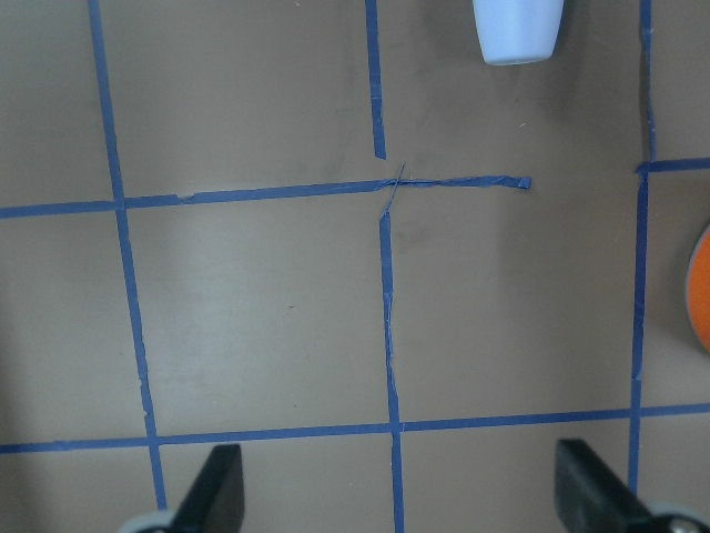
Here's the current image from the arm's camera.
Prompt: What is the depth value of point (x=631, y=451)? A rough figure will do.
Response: 51 cm

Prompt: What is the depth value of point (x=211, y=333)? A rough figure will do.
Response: 50 cm

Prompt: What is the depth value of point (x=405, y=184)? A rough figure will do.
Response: 47 cm

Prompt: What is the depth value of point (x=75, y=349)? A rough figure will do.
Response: 50 cm

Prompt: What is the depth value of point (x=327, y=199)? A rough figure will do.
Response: 48 cm

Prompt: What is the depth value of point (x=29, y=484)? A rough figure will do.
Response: 53 cm

